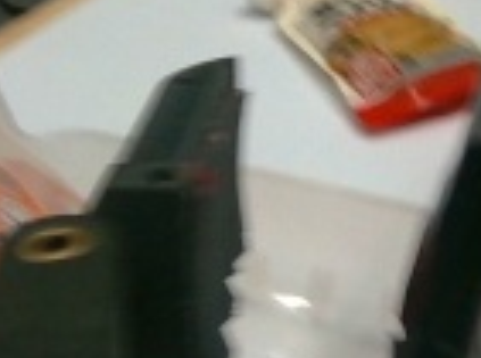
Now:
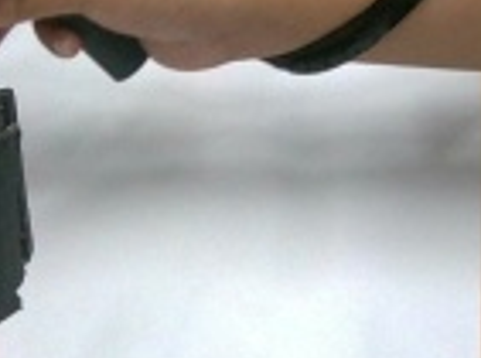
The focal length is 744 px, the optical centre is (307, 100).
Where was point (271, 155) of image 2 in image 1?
out of view
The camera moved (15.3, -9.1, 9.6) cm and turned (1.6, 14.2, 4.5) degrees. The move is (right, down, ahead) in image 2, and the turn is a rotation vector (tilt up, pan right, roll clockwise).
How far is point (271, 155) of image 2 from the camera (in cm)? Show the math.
In image 1: out of view, so can't triangulate
Depth: about 40.1 cm
